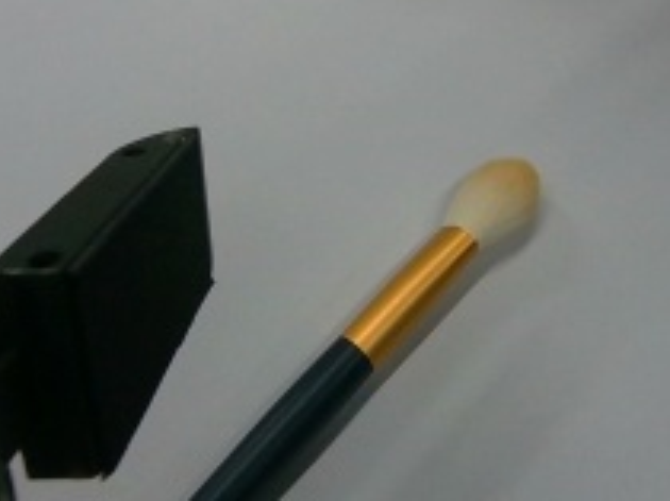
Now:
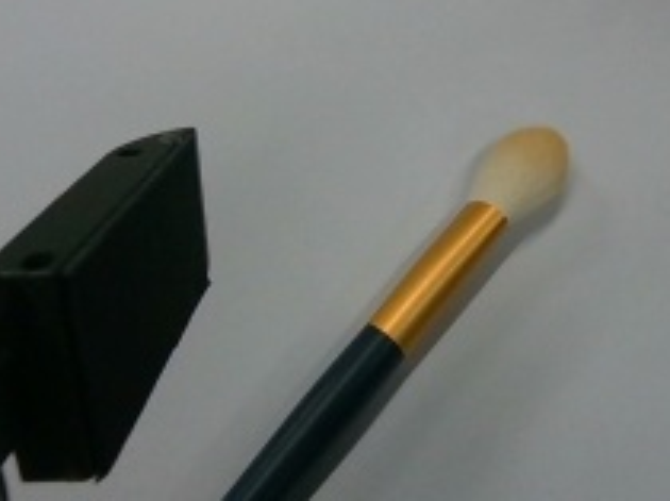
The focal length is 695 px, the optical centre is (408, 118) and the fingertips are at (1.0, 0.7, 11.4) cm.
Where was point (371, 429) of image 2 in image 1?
[342, 434]
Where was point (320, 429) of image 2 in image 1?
[289, 433]
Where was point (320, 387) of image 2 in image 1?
[291, 394]
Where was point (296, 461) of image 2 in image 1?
[263, 464]
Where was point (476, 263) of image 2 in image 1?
[447, 284]
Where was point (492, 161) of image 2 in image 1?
[466, 189]
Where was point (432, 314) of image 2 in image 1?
[403, 329]
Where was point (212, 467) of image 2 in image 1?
[185, 469]
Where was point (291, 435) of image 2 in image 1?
[261, 438]
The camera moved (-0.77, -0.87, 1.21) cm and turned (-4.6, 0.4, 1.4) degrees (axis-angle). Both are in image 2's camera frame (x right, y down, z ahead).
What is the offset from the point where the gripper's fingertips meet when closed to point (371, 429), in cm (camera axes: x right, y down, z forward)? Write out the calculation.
In image 1: (342, 434)
Lens distortion: small
With the camera's turn undone = (342, 434) rotated by (4.6, -0.4, -1.4) degrees = (346, 371)
Shift in y = 371 - 429 = -58 px
Pixels from centre = 371 - 118 = 253 px
Depth = (focal length × move down - pixels from centre × move ahead) / shift = (695 × (-0.87) - 253 × 1.21) / (-58) = (-604.65 - 306.13) / (-58) = -910.78 / (-58) = 15.7 cm
Right of the camera = (x - centre x) × depth / focal length = (371 - 408) × 15.7 / 695 = -0.8 cm
Down from the camera = (y - centre y) × depth / focal length = (429 - 118) × 15.7 / 695 = 7.0 cm
Offset = (right, down, depth) - fingertips = (-0.8, 7.0, 15.7) - (1.0, 0.7, 11.4) = (-1.8, 6.3, 4.3) cm
Between the fingers? no
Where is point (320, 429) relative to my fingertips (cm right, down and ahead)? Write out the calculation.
In image 1: (289, 433)
Lens distortion: small
With the camera's turn undone = (289, 433) rotated by (4.6, -0.4, -1.4) degrees = (295, 371)
Shift in y = 371 - 429 = -58 px
Pixels from centre = 371 - 118 = 253 px
Depth = (focal length × move down - pixels from centre × move ahead) / shift = (695 × (-0.87) - 253 × 1.21) / (-58) = (-604.65 - 306.13) / (-58) = -910.78 / (-58) = 15.7 cm
Right of the camera = (x - centre x) × depth / focal length = (320 - 408) × 15.7 / 695 = -2.0 cm
Down from the camera = (y - centre y) × depth / focal length = (429 - 118) × 15.7 / 695 = 7.0 cm
Offset = (right, down, depth) - fingertips = (-2.0, 7.0, 15.7) - (1.0, 0.7, 11.4) = (-3.0, 6.3, 4.3) cm
Between the fingers? no
